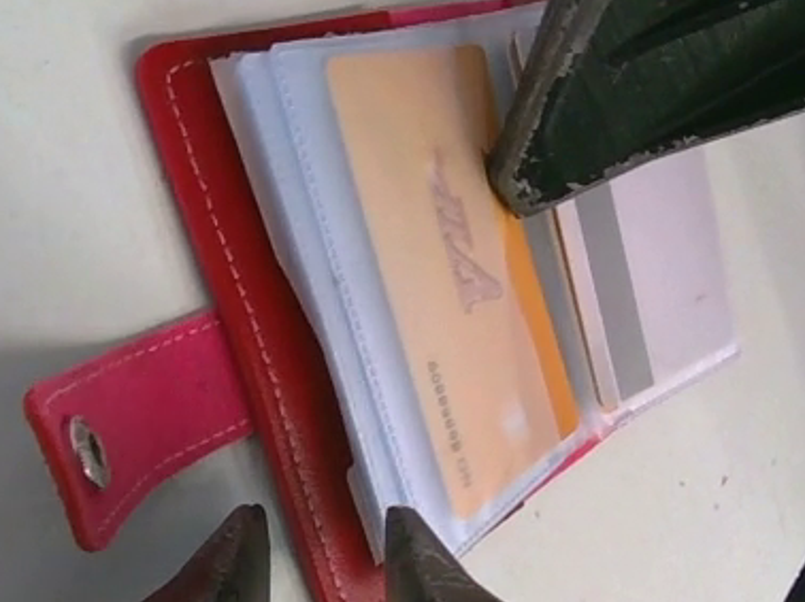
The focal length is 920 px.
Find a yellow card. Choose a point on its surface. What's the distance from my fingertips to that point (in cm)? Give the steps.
Where the fingertips would meet: pixel (322, 527), depth ≈ 14.9 cm
Yellow card: pixel (412, 96), depth ≈ 17.1 cm
Forward = object depth - fingertip depth = 17.1 - 14.9 = 2.2 cm
Right of the fingertips ≈ 1.6 cm
Down from the fingertips ≈ -7.8 cm
Total distance = √(forward² + right² + down²) = √(2.2² + 1.6² + (-7.8)²) = 8.3 cm
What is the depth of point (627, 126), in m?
0.175
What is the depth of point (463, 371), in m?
0.175
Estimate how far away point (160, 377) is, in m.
0.142
